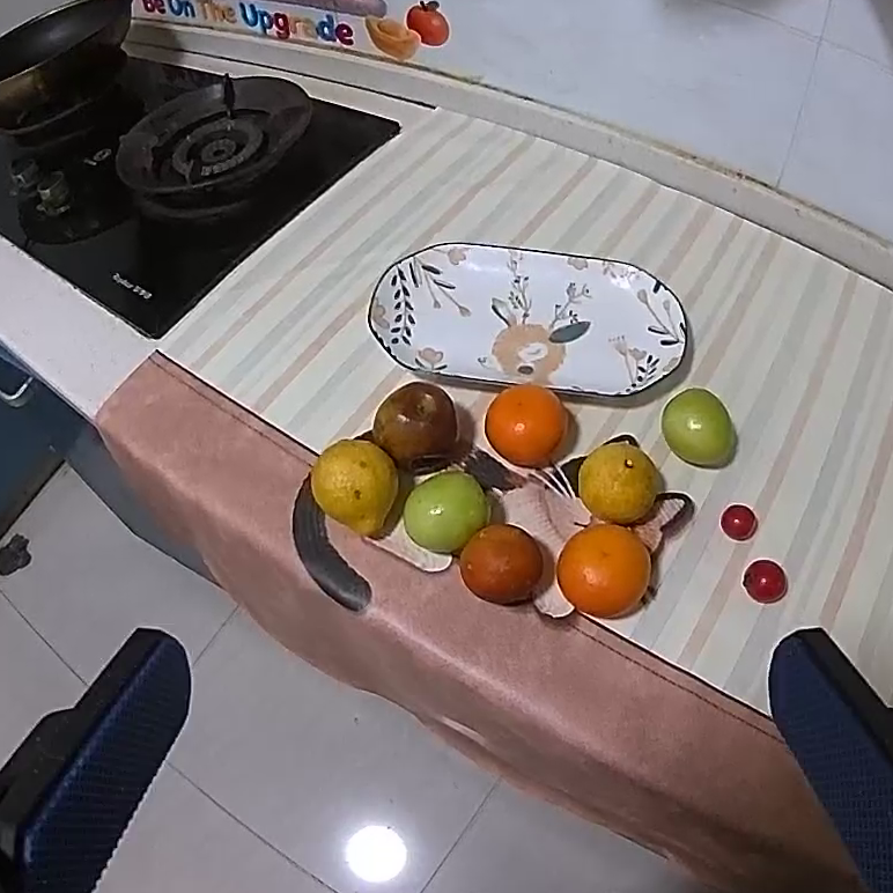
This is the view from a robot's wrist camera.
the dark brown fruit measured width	0.067 m
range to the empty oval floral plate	0.626 m
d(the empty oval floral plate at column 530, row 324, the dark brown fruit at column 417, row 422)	0.167 m
